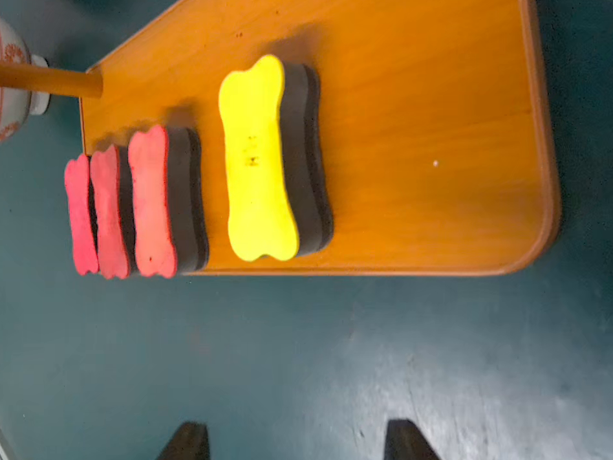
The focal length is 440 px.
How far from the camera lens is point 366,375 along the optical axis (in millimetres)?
174

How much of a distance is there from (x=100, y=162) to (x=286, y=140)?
5.43 inches

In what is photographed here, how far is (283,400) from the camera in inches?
7.98

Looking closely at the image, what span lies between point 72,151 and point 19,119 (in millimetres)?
52

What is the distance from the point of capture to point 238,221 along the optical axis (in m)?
0.17

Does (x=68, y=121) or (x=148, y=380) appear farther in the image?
(x=68, y=121)

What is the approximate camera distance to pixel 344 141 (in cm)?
16.3

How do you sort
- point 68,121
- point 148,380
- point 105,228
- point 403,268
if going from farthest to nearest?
point 68,121 → point 148,380 → point 105,228 → point 403,268

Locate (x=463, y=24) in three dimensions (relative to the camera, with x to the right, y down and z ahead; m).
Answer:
(0.048, -0.059, 0.134)

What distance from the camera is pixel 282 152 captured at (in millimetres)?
159

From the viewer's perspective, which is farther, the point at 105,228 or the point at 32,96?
the point at 32,96

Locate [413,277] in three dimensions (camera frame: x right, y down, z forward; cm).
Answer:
(3.8, 1.5, 15.9)

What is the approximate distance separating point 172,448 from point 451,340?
101 mm

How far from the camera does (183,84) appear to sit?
22.4 cm

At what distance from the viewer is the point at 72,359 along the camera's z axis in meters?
0.36

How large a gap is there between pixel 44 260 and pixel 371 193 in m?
0.35

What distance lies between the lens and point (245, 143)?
6.60 inches

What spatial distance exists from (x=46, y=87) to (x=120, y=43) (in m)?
0.06

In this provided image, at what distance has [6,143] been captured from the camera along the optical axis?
0.45 m

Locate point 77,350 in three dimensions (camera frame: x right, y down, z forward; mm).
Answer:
(-188, 91, 350)

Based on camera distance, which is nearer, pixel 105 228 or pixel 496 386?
pixel 496 386

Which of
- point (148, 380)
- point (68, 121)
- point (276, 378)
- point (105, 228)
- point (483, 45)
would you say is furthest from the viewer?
point (68, 121)
